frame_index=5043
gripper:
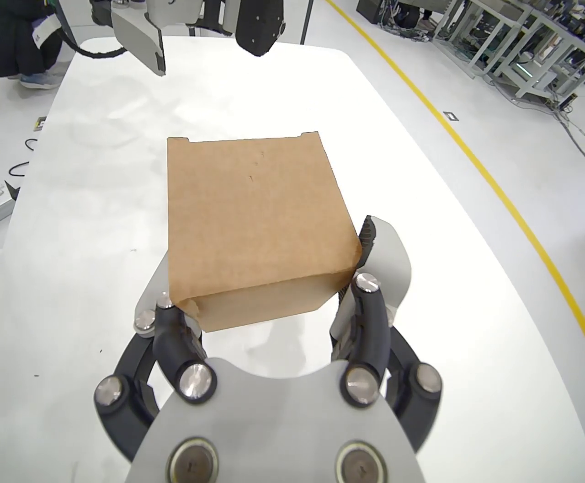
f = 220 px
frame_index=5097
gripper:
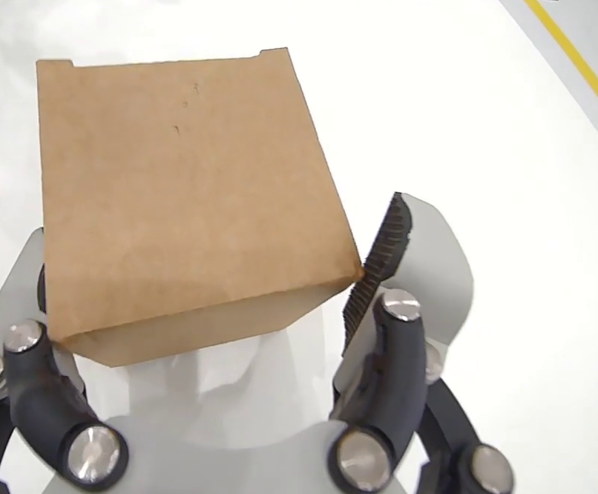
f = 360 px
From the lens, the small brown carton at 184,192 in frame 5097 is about 8.7 cm away.
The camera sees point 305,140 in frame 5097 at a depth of 10.5 cm.
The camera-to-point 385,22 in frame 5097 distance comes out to 29.0 cm.
